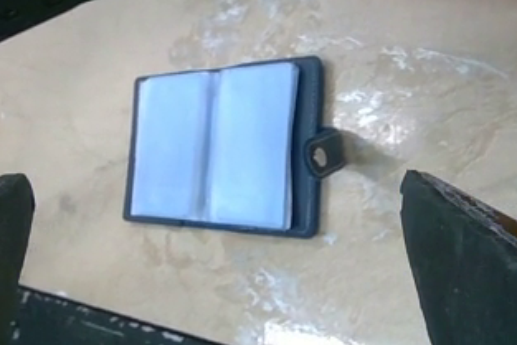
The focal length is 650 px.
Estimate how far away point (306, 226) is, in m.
0.357
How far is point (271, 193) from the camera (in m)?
0.370
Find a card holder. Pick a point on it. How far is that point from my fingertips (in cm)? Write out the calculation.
Where the fingertips would meet: pixel (211, 185), depth ≈ 14.9 cm
Card holder: pixel (232, 146), depth ≈ 39.7 cm
Ahead = object depth - fingertip depth = 39.7 - 14.9 = 24.8 cm
Right of the fingertips ≈ 1.0 cm
Down from the fingertips ≈ 0.6 cm
Straight-line distance = √(ahead² + right² + down²) = √(24.8² + 1.0² + 0.6²) = 24.8 cm
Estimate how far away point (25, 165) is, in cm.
56.1
